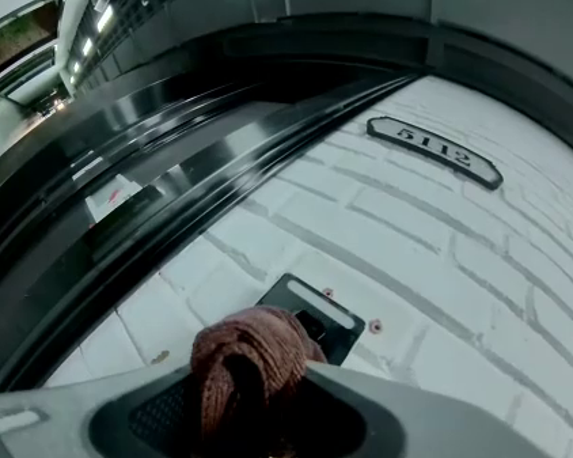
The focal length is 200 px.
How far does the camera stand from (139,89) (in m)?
1.480

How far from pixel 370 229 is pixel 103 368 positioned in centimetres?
30.2

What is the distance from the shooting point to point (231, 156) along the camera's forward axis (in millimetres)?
251

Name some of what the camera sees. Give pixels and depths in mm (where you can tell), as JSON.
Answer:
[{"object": "dark oval number plate", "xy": [436, 152]}, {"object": "cloth", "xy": [249, 367], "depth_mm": 66}]

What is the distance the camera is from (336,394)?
6.1cm

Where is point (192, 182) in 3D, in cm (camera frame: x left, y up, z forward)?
(10.6, 5.5, 21.9)

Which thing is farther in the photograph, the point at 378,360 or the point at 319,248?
the point at 319,248

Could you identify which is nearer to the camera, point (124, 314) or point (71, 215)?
point (124, 314)

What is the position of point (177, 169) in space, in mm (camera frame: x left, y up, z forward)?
(141, 83, 245)

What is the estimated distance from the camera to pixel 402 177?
28.4cm

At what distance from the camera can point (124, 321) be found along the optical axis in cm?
14.8

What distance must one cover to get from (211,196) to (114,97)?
2.166m

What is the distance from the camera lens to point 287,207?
0.245 meters

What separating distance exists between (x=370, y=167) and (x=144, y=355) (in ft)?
1.169

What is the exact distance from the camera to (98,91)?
1230 mm

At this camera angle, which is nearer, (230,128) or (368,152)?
(368,152)

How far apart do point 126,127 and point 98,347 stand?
205.8cm

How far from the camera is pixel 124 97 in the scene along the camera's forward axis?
137.7cm
